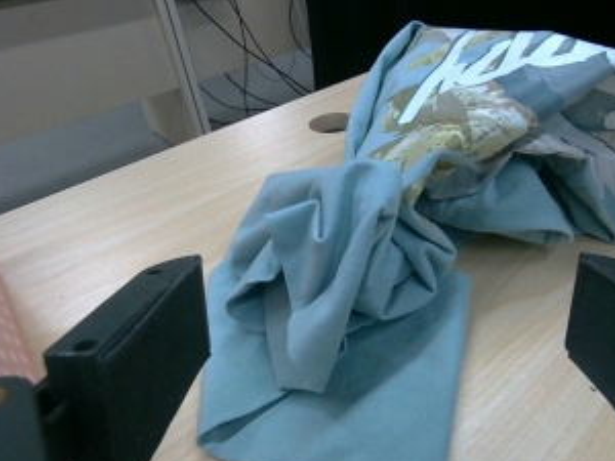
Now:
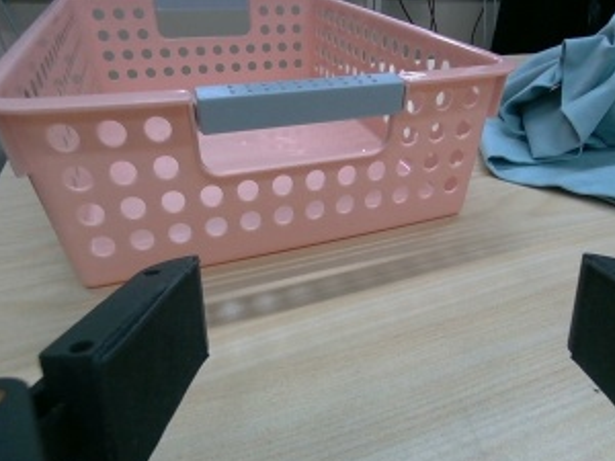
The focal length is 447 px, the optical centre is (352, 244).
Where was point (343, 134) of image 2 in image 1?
out of view
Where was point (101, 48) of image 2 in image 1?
out of view
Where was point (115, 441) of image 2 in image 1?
on the gripper
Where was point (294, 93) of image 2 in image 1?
out of view
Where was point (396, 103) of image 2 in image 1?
out of view
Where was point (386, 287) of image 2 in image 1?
out of view
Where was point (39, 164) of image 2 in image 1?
out of view
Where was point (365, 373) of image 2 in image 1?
out of view
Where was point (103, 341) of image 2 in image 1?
on the gripper
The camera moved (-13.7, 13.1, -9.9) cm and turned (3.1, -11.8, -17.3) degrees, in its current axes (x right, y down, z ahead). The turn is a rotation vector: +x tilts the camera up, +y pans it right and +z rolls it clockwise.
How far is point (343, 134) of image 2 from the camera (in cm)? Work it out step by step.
Match in image 1: out of view, so can't triangulate
Estimated depth ≈ 34.0 cm
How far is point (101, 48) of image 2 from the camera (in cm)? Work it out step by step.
Match in image 1: out of view, so can't triangulate
Estimated depth ≈ 36.5 cm
